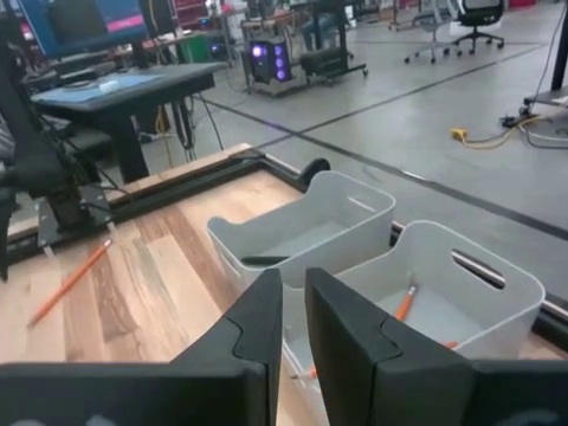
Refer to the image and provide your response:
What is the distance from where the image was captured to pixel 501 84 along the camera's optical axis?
3875mm

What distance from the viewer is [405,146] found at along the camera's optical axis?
2.981 m

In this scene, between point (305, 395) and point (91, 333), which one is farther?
point (91, 333)

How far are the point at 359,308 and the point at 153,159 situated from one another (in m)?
3.425

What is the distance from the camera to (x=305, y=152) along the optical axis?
10.447ft

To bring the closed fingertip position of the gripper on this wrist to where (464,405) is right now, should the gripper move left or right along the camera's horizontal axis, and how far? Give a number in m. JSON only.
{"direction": "right", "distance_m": 0.016}

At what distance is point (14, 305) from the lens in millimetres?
501

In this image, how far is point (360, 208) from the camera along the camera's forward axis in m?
0.505

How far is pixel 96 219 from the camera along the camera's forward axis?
641mm

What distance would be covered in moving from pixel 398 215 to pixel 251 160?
155.3cm

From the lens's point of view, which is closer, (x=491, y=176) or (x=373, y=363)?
(x=373, y=363)

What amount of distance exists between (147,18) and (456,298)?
2.880ft

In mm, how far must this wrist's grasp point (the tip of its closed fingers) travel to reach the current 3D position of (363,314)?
35

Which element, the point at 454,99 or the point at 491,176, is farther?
the point at 454,99

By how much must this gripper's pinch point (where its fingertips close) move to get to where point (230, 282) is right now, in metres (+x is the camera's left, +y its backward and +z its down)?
(0.071, -0.374, 0.069)

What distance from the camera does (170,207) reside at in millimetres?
693

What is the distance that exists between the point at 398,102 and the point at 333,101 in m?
0.730

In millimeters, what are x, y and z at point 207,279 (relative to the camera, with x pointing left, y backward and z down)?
(100, -495, 87)

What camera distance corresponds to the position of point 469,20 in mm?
5041

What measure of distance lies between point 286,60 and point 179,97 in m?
3.966

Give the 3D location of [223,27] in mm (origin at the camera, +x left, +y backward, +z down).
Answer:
(840, -5202, -2538)

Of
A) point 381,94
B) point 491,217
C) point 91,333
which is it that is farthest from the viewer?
point 381,94

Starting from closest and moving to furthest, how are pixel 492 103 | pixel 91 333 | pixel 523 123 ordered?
pixel 91 333 → pixel 523 123 → pixel 492 103

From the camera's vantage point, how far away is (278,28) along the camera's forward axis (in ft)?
16.505

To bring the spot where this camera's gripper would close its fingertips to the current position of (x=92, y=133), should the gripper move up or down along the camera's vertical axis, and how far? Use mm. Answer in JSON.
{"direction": "up", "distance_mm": 237}

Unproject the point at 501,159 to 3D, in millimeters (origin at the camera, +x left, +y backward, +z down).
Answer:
(-1397, -2577, -348)

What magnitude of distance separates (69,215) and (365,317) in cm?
67.1
